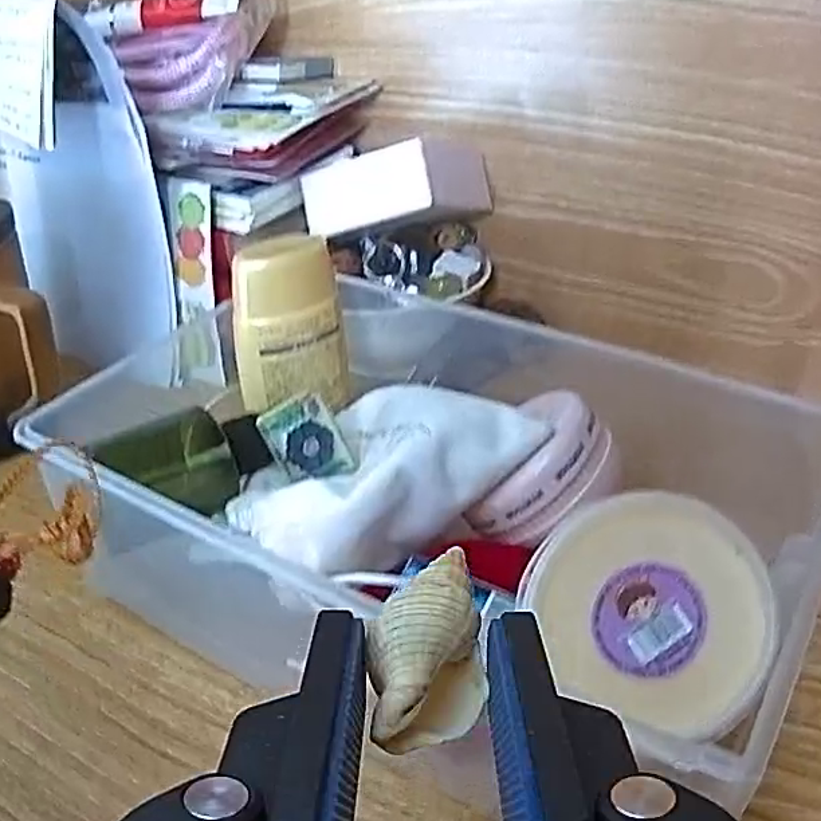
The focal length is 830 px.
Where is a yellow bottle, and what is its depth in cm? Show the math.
Pixel: (290, 336)
Opposite edges: (234, 331), (339, 319)
Span in the image = sqrt((339 - 234)^2 + (331 - 319)^2) = 106 px
Real span ≈ 4.3 cm
Distance from the camera = focal length * real span / span in the image = 830 * 4.3 / 106 = 33.7 cm
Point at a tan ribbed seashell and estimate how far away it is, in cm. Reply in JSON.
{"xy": [424, 647], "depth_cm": 12.1}
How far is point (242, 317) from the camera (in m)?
0.32
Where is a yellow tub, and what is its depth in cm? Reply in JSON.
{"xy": [652, 613], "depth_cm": 19.9}
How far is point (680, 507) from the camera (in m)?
0.21
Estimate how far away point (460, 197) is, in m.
0.41
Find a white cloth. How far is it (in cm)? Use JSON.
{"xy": [417, 456], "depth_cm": 27.3}
